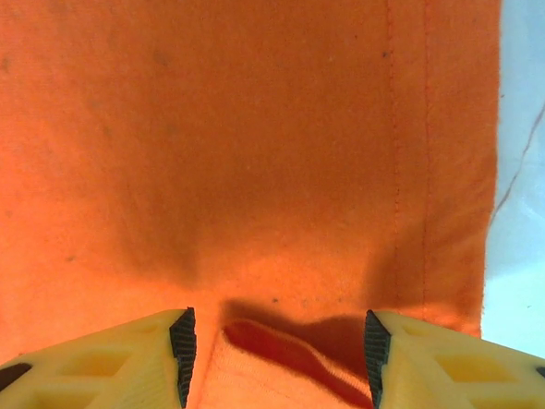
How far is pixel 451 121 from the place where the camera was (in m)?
0.077

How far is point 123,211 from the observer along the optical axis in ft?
0.308

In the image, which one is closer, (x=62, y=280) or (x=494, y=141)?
(x=494, y=141)

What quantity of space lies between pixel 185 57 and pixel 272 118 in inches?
0.88

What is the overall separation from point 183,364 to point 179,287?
0.071 feet

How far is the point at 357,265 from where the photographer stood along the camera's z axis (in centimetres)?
9.1

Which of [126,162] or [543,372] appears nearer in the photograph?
[543,372]

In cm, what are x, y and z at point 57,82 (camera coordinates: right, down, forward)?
(-4.8, -2.7, 8.0)

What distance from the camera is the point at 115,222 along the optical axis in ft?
0.313

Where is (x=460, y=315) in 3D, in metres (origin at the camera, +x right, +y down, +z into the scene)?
(0.053, 0.031, 0.101)

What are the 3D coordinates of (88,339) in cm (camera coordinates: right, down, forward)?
(-3.7, 2.7, 7.4)

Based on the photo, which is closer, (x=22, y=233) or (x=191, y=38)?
(x=191, y=38)

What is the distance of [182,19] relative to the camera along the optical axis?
0.236 feet

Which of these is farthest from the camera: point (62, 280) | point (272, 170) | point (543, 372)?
point (62, 280)

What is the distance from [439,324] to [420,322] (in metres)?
0.027

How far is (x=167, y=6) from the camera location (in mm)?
71

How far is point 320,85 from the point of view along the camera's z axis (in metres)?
0.076

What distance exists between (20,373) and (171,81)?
6.1 centimetres

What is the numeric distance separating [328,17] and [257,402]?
106 millimetres

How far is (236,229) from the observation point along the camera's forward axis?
9.1 centimetres

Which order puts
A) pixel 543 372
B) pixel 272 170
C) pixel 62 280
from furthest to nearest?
pixel 62 280, pixel 272 170, pixel 543 372

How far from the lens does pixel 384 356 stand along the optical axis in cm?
7.9
